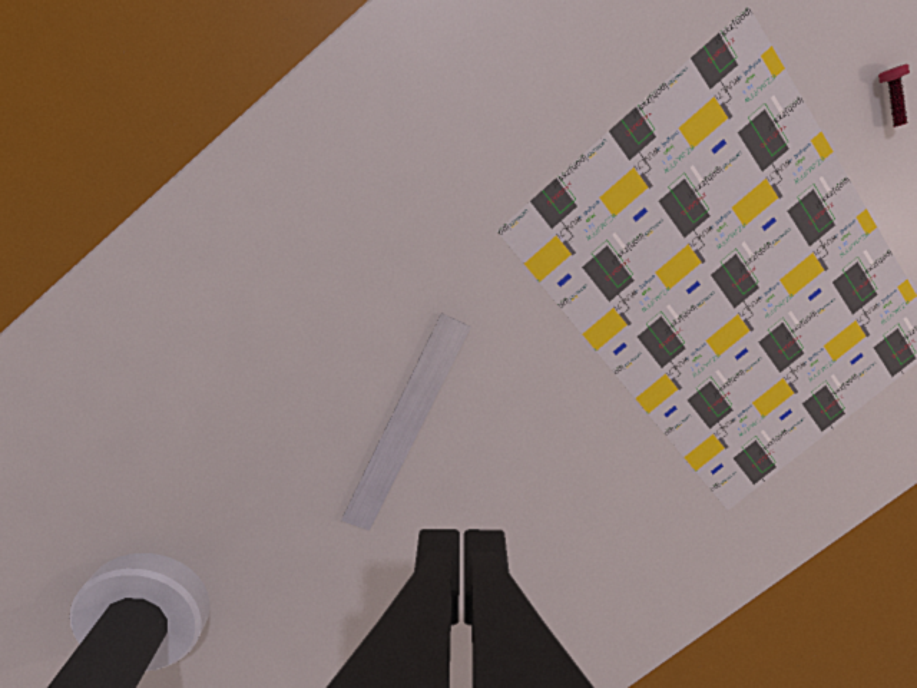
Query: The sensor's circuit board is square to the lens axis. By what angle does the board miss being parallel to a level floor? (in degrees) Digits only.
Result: 16
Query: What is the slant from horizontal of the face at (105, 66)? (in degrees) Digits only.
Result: 0
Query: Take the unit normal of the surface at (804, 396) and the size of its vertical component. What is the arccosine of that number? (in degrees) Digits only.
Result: 0
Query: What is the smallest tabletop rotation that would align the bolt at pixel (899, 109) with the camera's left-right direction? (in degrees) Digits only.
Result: 69
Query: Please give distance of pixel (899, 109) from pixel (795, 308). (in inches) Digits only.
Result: 6
